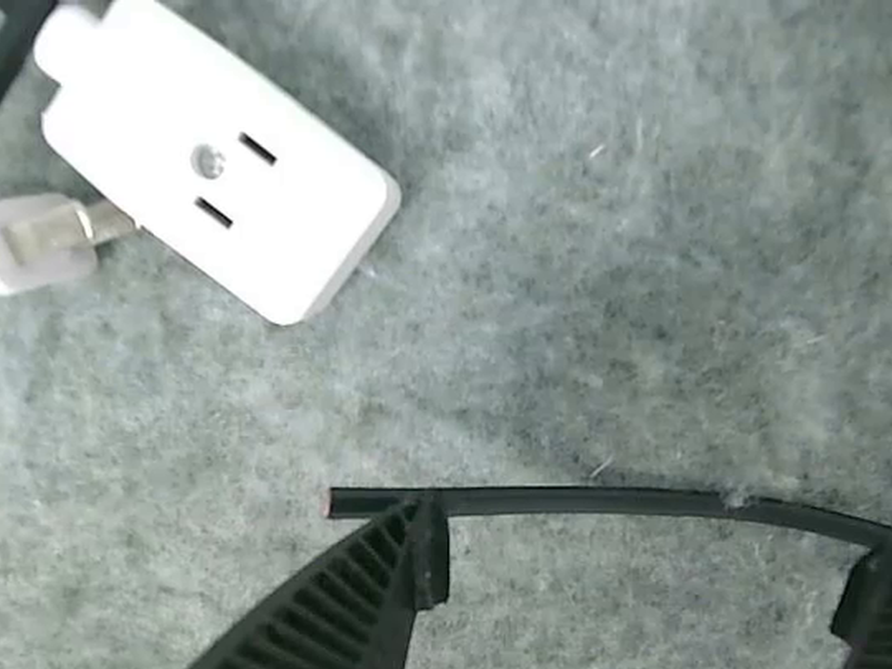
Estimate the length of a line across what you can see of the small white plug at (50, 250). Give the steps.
True size ≈ 1.5 cm
Edge pixels: (44, 196), (54, 283)
Size in pixels = √((54 − 44)² + (283 − 196)²) = 88 px
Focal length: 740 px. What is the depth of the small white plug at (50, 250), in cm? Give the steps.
Distance = focal length × true size / size in pixels = 740 × 1.5 / 88 = 12.6 cm
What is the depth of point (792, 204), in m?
0.14
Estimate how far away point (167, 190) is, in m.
0.12
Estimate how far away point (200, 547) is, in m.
0.16
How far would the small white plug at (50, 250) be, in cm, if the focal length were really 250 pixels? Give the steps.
Distance = focal length × true size / size in pixels = 250 × 1.5 / 88 = 4.3 cm
